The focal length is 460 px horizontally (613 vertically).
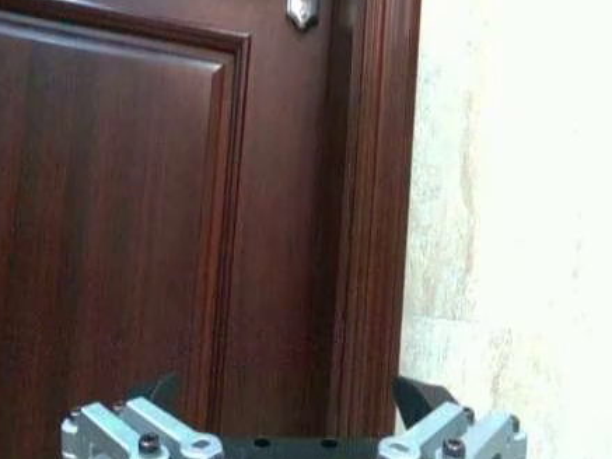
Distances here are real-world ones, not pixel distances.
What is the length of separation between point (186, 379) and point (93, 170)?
230 millimetres

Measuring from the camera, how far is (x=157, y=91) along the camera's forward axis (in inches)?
22.64

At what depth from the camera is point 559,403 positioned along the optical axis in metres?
0.594

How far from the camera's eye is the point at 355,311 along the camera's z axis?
52.3 centimetres

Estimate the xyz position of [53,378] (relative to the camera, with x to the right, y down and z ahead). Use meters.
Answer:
(-0.308, 0.137, 0.530)

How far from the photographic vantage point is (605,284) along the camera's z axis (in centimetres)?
62.0

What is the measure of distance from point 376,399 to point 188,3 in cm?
43.4

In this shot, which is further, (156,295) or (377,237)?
(156,295)

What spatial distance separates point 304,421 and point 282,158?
259mm

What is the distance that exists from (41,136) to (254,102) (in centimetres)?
26.7

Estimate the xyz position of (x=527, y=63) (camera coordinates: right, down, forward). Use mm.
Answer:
(273, -155, 603)

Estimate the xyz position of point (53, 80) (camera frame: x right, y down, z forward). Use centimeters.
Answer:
(-31.2, -13.8, 54.0)

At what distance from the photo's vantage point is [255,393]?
592 millimetres

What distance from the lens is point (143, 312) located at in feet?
1.840

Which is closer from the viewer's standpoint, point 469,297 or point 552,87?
point 469,297

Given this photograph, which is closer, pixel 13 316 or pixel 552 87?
pixel 13 316

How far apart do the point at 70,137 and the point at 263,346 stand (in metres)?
0.313

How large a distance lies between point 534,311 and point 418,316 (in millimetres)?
154

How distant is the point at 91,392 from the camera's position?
0.541 m

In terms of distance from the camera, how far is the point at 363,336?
0.519m

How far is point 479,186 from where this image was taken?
57.8cm
